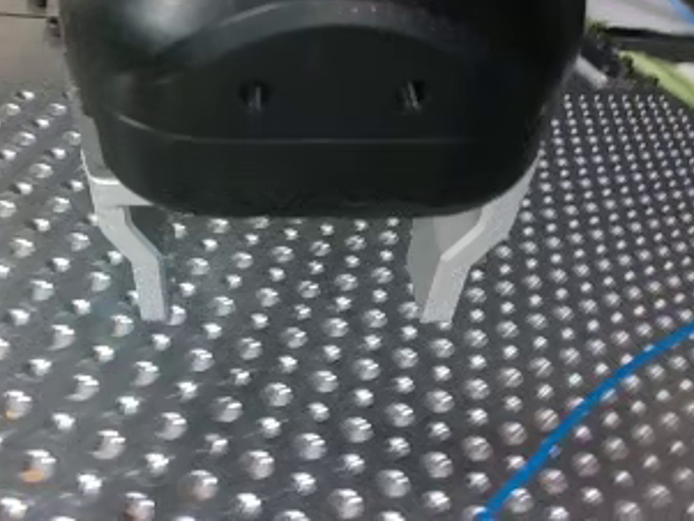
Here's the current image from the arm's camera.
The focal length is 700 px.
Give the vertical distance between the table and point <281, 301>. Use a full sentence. Measured up from the table, point <281, 301> is at 0 mm.
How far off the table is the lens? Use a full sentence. The lens's height over the table is 174 mm.
